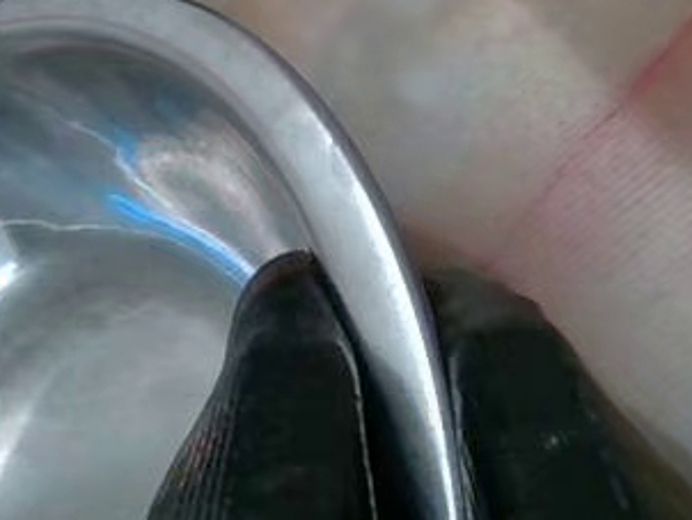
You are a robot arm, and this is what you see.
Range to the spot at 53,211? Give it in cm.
Maybe 15.4 cm.
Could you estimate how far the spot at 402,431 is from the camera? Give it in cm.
7.3 cm from the camera.
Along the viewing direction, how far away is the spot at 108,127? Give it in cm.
Roughly 13.8 cm from the viewpoint.
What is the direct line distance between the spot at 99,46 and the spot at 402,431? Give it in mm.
Roughly 74 mm in a straight line.
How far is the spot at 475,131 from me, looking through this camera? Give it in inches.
Somewhere near 5.4 in.
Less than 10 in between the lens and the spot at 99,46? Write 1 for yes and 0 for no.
1
